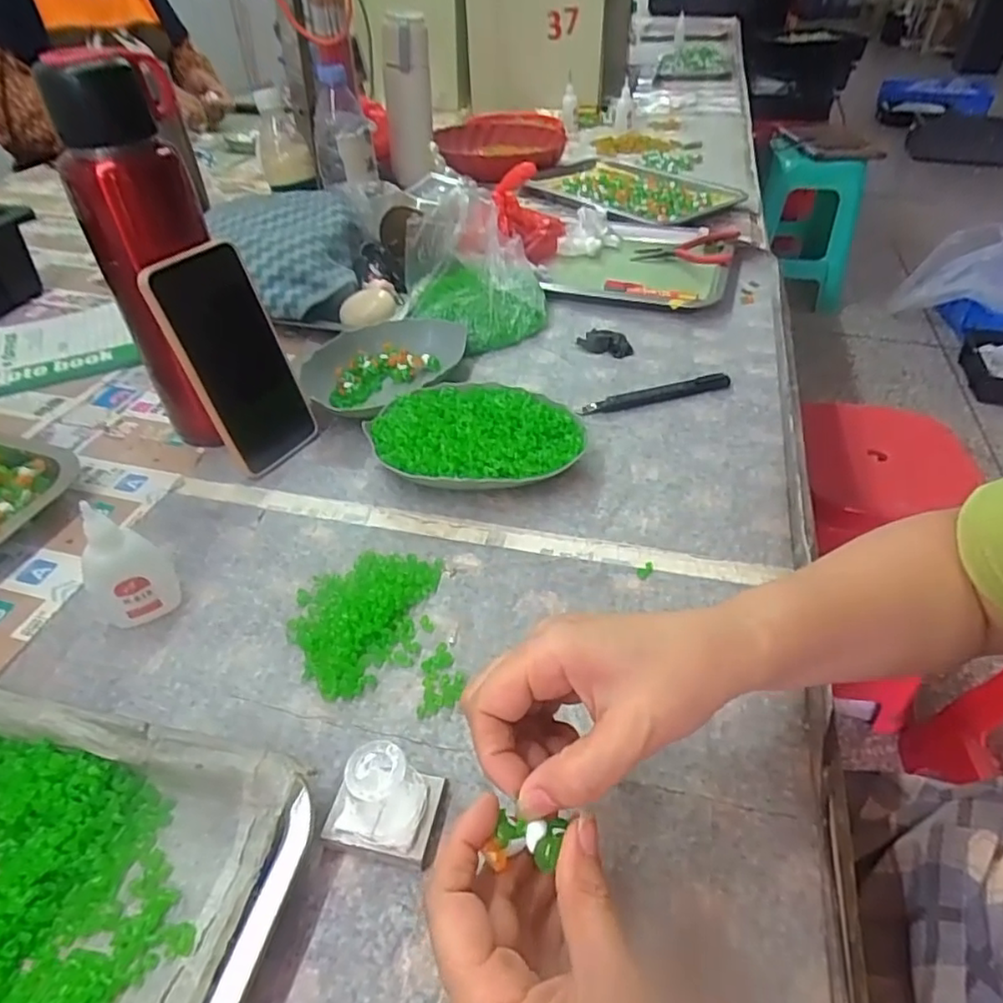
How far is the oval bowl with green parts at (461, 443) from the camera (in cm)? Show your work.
Edges: (369, 440), (586, 432)
Actual span ≈ 17.3 cm
Span in the image = √((586 − 369)² + (440 − 432)²) = 217 px
Focal length ≈ 640 px
Depth = focal length × actual span / span in the image = 640 × 17.3 / 217 = 51.0 cm
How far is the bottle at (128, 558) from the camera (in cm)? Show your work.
Edges: (83, 500), (147, 623)
Actual span ≈ 8.4 cm
Span in the image = √((147 − 83)² + (623 − 500)²) = 139 px
Depth = focal length × actual span / span in the image = 640 × 8.4 / 139 = 38.7 cm
